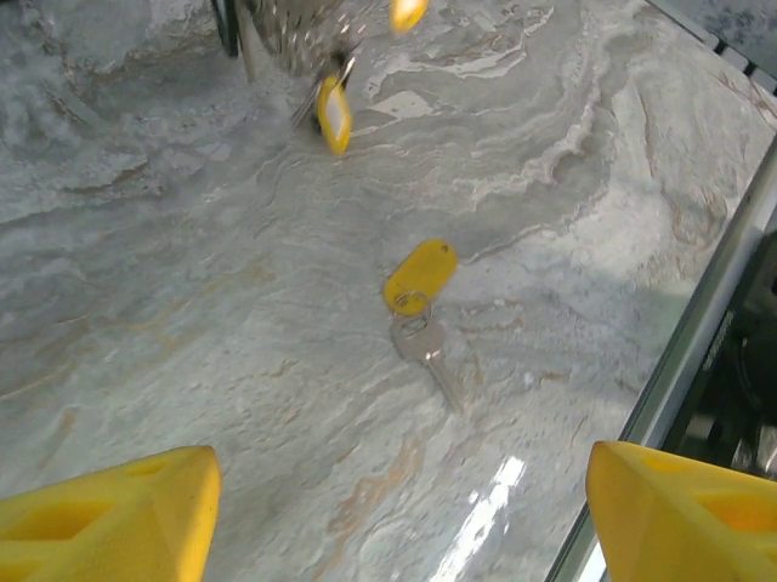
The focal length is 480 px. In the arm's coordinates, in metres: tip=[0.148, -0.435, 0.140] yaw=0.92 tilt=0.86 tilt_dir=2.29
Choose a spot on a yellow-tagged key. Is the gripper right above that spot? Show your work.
Yellow-tagged key: pixel (421, 278)
Going straight down, the gripper lands at: (336, 480)
Error right in the image ≈ 0.037 m
Error up in the image ≈ 0.096 m
Image right, in the arm's axes = (cos(yaw), sin(yaw)) = (cos(0.92), sin(0.92)) = (0.606, 0.796)
Image up, in the arm's axes = (-sin(yaw), cos(yaw)) = (-0.796, 0.606)
Move = error right × image right + error up × image up = 0.037 × (0.606, 0.796) + 0.096 × (-0.796, 0.606) = (-0.054, 0.088) m
Target = tip + move = (0.148, -0.435) + (-0.054, 0.088) = (0.094, -0.347) m
Distance to move = √((-0.054)² + 0.088²) = 0.103 m
Lined up (within 0.02 m)? 0.103 ≥ 0.02, so no
